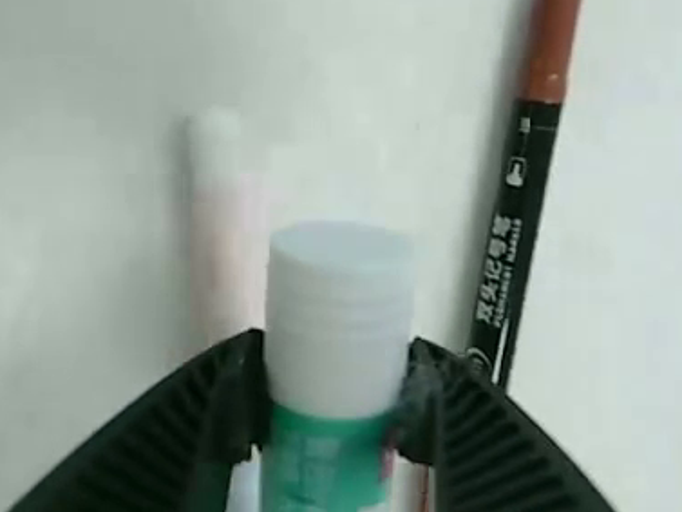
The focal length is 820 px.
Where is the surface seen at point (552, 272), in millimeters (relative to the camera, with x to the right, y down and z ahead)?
(50, 4, 197)

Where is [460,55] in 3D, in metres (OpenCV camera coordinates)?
(0.026, -0.044, 0.178)

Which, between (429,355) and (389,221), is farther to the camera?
(389,221)

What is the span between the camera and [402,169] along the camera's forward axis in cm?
18.5

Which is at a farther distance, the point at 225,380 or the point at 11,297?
the point at 11,297

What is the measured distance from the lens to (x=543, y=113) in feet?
0.583

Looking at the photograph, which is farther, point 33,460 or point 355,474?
point 33,460

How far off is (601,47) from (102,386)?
13.8 centimetres

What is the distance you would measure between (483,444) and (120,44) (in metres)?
0.113

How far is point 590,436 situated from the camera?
21.2 centimetres

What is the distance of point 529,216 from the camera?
7.23 inches

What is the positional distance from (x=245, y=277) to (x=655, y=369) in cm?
10.4

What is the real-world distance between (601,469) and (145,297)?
123mm

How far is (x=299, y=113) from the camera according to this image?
178 mm

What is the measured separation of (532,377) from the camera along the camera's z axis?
0.205 meters

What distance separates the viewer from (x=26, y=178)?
0.178 metres

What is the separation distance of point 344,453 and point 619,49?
0.111m

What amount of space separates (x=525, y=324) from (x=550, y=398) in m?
0.022

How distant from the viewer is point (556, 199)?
0.626 ft

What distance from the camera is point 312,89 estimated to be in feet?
0.581

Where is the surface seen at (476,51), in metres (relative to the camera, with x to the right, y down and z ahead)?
(0.029, -0.044, 0.178)
